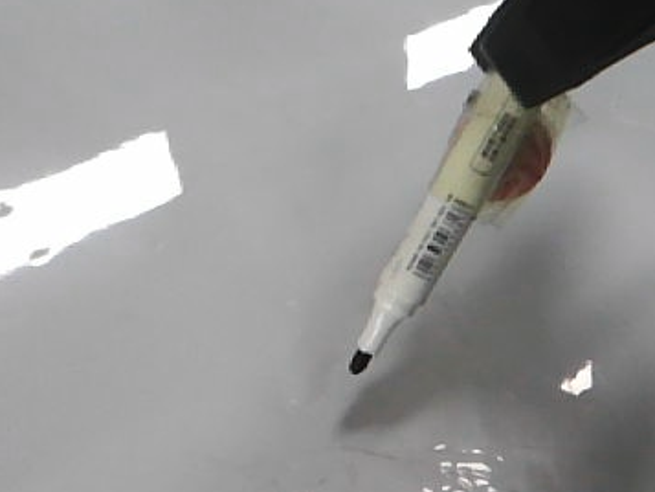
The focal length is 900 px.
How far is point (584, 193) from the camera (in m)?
0.382
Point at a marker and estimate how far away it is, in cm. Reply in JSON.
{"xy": [496, 123], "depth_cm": 23.7}
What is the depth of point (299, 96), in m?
0.328
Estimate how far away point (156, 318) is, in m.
0.260
